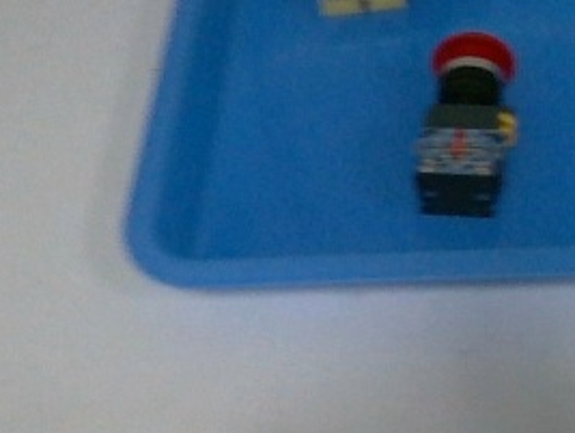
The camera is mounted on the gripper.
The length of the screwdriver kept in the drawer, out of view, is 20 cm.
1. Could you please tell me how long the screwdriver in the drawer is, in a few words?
20 cm
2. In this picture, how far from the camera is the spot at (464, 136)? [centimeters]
about 36.2cm
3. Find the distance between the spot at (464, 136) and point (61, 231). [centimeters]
about 19.8cm
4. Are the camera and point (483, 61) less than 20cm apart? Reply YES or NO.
NO
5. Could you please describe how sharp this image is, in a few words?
Blurry and low resolution
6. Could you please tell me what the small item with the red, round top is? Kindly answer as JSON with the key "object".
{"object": "toy minifigure"}
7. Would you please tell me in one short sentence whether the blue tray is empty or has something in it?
The blue tray has something in it.
